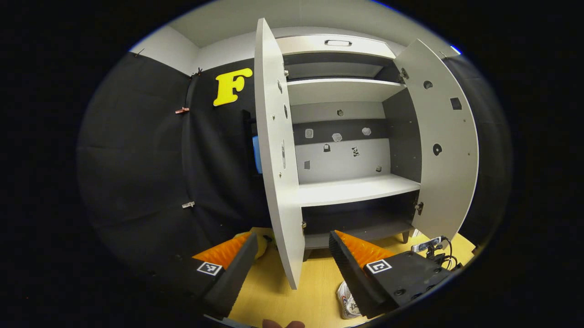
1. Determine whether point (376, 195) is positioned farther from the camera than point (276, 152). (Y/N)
Y
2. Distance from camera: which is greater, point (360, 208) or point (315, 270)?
point (360, 208)
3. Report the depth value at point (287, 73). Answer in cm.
40.5
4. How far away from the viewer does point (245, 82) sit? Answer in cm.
80.1
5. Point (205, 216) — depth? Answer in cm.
81.5
